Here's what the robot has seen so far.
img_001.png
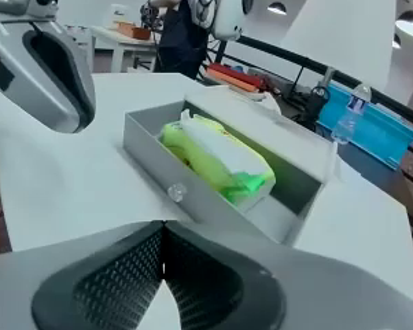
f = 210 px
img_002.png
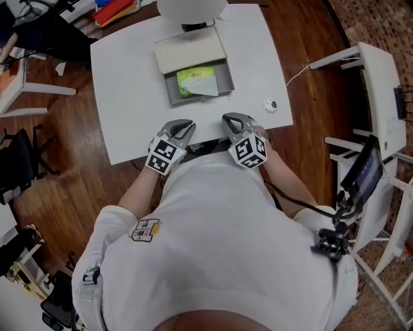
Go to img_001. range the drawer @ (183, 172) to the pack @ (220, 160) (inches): 1.6
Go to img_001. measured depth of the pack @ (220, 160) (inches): 8.2
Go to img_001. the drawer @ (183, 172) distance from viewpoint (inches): 8.6
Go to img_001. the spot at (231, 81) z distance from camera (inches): 27.6
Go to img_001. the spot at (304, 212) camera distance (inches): 9.9
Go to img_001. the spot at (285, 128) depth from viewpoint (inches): 13.8
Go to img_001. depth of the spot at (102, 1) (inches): 110.4
